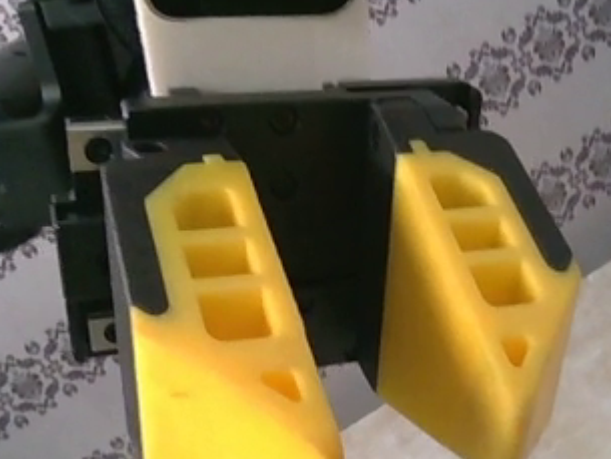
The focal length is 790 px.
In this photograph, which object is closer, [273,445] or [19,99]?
[273,445]

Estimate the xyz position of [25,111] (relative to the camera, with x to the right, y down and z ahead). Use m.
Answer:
(-0.090, -0.038, 0.259)

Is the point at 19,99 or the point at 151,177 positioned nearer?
the point at 151,177

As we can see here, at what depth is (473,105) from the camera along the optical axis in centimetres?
19.4

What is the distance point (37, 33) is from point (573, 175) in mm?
654

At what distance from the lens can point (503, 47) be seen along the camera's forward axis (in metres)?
0.746

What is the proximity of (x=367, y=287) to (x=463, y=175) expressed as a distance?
0.040 meters

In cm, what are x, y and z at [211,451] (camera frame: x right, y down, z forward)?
(-1.4, 3.4, 11.9)

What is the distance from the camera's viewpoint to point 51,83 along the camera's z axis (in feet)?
0.793

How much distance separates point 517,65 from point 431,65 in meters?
0.084

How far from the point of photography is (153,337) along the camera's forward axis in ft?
0.388

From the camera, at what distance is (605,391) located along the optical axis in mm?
610

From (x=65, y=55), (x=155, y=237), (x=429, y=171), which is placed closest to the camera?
(x=155, y=237)

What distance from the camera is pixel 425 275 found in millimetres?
146

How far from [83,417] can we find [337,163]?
2.221ft

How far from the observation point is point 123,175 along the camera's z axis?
143mm

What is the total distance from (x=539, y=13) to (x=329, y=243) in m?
0.628

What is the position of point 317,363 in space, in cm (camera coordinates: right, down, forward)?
(0.3, 3.3, 19.4)

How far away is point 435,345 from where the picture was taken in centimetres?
14.3

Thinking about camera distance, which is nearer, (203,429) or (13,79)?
(203,429)

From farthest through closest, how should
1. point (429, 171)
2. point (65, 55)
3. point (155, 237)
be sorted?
point (65, 55) > point (429, 171) > point (155, 237)

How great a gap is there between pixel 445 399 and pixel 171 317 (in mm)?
53

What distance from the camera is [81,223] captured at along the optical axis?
6.73 inches
